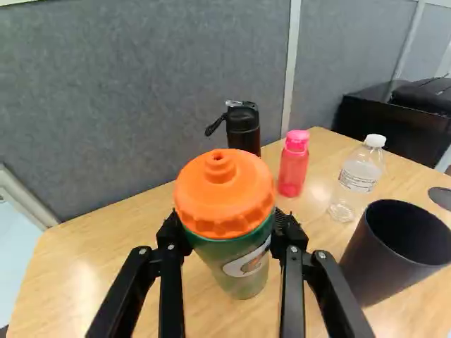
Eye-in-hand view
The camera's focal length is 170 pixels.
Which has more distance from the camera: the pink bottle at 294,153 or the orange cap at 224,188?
The pink bottle.
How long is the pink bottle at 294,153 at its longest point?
177 mm.
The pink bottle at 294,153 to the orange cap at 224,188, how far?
325 mm.
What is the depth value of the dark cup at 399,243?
234 mm.
